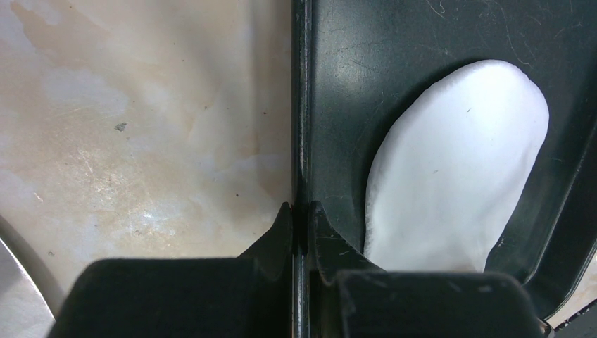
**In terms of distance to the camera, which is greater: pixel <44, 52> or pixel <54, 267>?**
Pixel <54, 267>

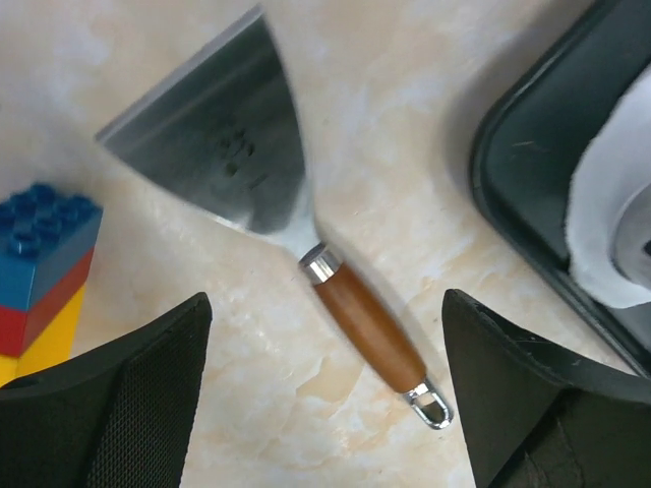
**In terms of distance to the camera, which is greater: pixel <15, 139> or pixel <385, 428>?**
Pixel <385, 428>

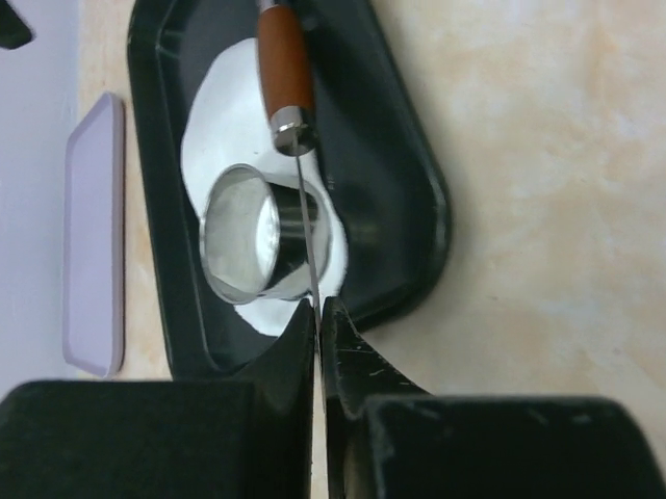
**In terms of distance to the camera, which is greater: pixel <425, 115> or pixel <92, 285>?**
Pixel <92, 285>

